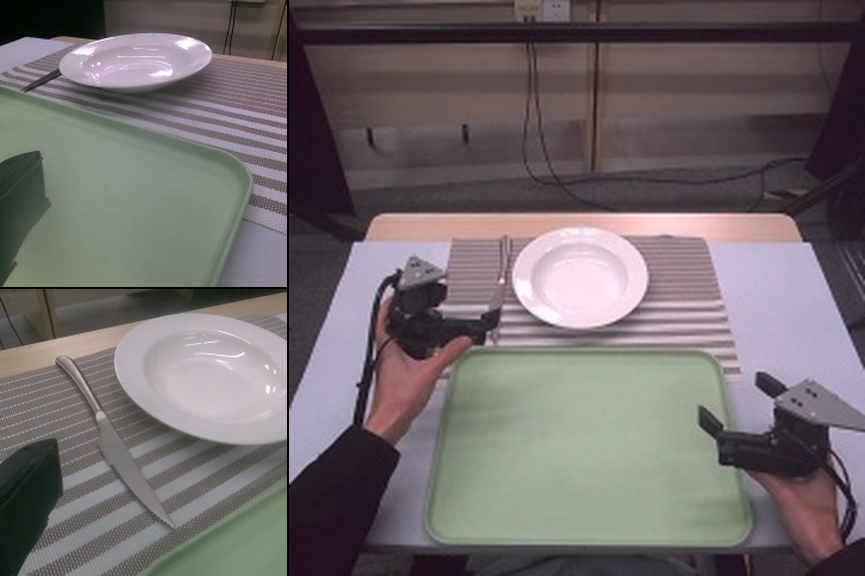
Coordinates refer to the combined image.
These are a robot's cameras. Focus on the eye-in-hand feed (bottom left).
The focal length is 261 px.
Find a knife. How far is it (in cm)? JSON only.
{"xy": [115, 451], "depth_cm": 22.5}
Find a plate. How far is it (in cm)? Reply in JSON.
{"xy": [220, 375], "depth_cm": 30.0}
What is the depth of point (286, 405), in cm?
24.5
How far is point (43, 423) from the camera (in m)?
0.243
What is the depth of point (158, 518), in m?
0.189
